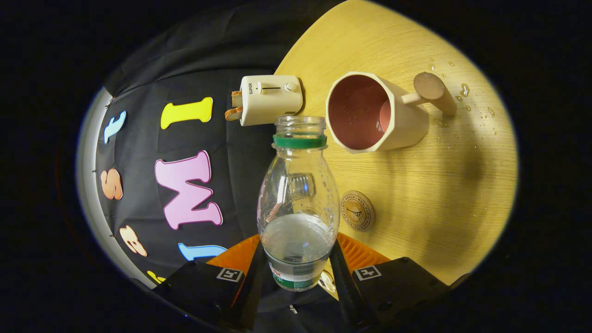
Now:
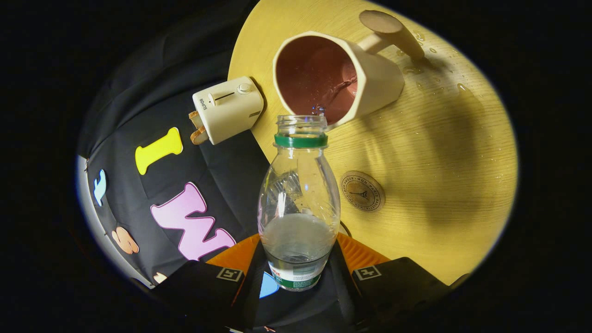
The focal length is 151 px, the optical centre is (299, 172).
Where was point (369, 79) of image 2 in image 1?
[397, 127]
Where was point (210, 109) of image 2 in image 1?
[255, 95]
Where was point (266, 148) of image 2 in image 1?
hidden
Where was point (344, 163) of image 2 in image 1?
[351, 183]
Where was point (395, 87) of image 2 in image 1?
[417, 135]
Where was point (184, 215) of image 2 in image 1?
[185, 179]
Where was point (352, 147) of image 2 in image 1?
[363, 171]
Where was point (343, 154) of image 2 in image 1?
[353, 175]
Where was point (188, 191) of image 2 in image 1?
[200, 158]
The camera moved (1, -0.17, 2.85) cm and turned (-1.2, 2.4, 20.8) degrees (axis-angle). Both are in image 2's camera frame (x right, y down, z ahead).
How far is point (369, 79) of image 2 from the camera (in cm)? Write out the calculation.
Match in image 1: (397, 127)
Lens distortion: too large to triangulate
Depth ~ 6.0 cm
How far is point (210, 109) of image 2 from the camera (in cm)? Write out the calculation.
Match in image 1: (255, 95)
Lens distortion: too large to triangulate
Depth ~ 26.0 cm
